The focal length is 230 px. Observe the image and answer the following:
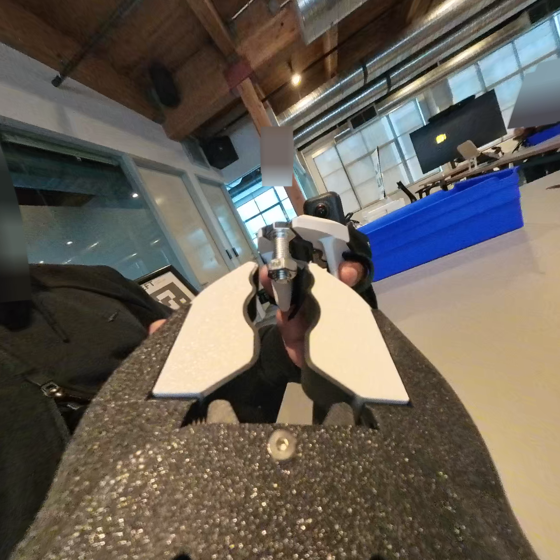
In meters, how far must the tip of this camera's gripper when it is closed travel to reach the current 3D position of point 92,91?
3.36

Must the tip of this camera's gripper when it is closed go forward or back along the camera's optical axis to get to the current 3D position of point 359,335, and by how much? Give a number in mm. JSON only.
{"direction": "back", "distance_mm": 64}

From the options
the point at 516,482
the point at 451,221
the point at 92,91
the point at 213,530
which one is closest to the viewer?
the point at 213,530

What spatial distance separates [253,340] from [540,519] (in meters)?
0.15

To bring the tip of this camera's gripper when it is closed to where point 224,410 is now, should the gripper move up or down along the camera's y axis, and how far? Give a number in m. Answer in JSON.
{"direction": "down", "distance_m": 0.042}

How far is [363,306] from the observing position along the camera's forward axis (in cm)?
9.2

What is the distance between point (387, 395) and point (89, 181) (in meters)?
3.05

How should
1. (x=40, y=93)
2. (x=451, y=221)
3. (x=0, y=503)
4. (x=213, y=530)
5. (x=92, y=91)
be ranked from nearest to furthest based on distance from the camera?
1. (x=213, y=530)
2. (x=0, y=503)
3. (x=451, y=221)
4. (x=40, y=93)
5. (x=92, y=91)

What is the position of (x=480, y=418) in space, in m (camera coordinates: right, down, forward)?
(0.131, 0.091, 0.154)

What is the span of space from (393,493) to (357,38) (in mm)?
5260

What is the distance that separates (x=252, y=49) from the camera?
2716mm

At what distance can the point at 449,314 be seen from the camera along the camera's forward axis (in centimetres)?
27.3

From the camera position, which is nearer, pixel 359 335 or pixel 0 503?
pixel 359 335

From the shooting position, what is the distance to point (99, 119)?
2.23 m

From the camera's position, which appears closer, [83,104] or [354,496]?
[354,496]

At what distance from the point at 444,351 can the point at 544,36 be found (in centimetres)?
794.3

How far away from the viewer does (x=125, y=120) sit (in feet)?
8.41

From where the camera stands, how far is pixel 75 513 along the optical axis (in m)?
0.04

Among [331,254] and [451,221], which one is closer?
[331,254]

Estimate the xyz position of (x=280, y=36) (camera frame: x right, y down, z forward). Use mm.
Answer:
(5, -2726, 2625)

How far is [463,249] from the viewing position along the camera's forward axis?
438mm

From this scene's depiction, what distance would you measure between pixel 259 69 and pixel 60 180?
254.9 cm

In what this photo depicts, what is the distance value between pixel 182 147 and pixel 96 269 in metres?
3.89

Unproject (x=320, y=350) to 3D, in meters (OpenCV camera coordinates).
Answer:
(0.013, 0.022, 0.074)

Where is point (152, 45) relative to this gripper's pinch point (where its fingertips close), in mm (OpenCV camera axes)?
(-1355, -2479, 2346)

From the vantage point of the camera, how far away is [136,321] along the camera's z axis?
30.9 cm

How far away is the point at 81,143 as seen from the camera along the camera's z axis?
6.536 ft
